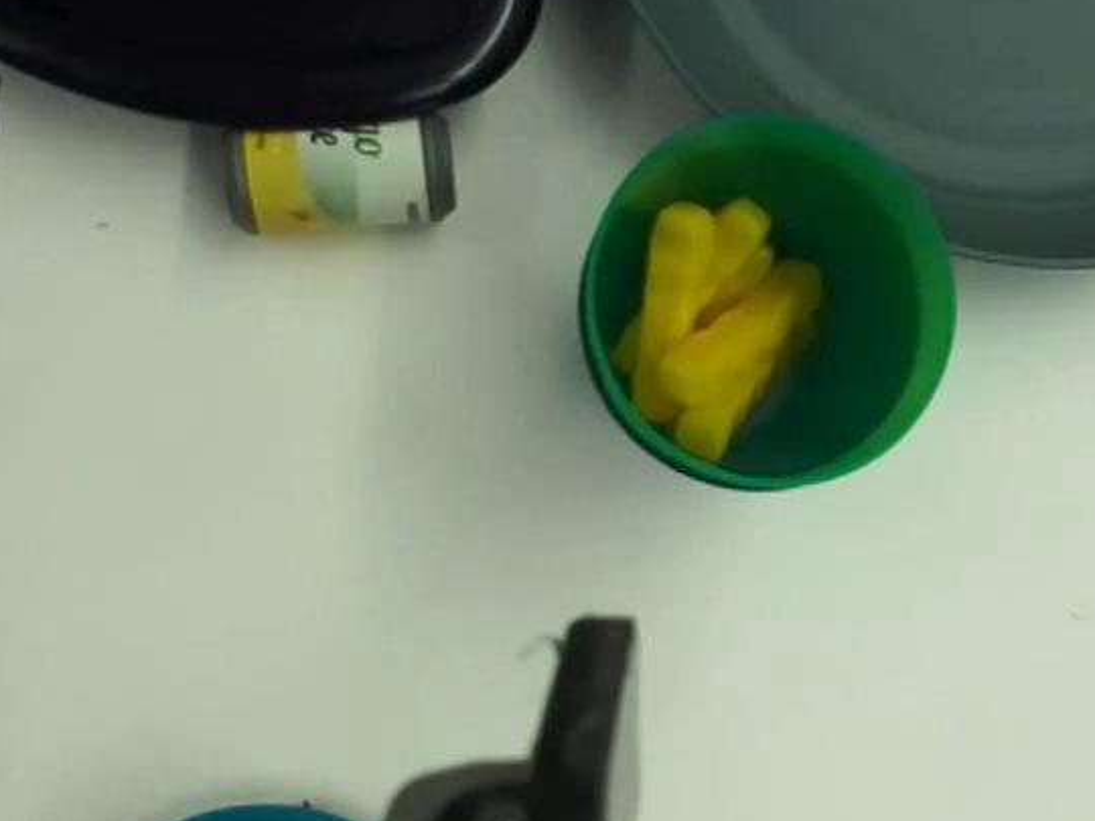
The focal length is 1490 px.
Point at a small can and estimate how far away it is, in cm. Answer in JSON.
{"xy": [341, 177], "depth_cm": 35.7}
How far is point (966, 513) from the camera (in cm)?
40.9
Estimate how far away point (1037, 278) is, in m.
0.415
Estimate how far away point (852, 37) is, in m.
0.405
